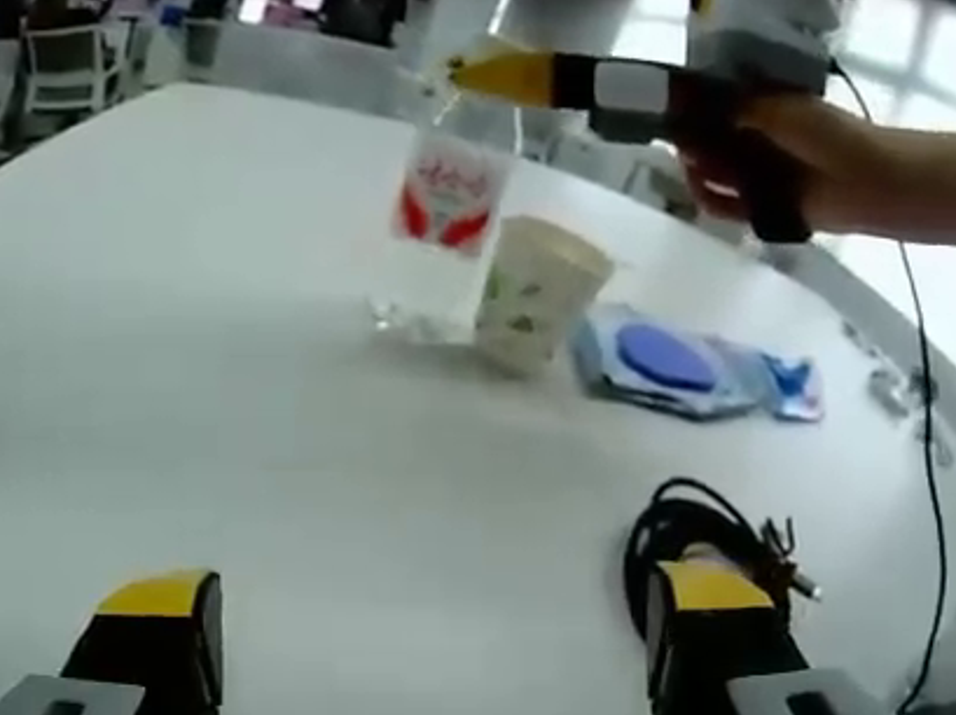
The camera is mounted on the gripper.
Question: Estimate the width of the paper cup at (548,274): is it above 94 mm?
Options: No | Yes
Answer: No

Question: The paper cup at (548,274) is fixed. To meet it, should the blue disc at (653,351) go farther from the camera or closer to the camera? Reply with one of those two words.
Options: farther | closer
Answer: closer

